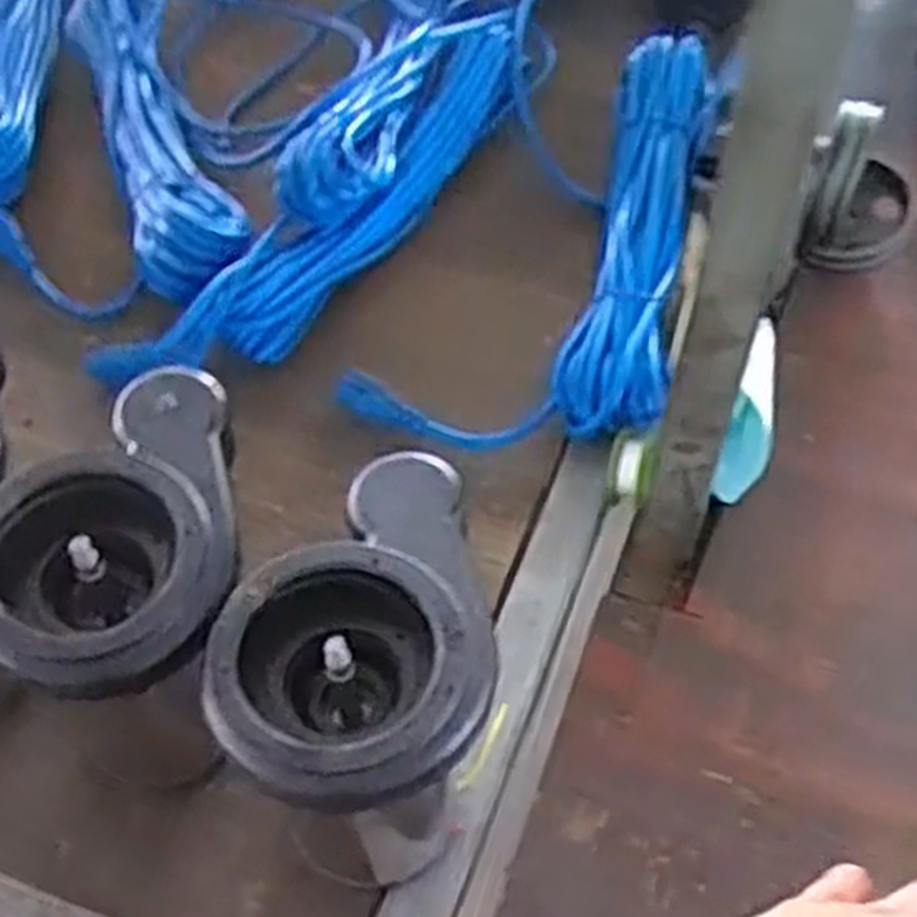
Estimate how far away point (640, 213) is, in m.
0.819
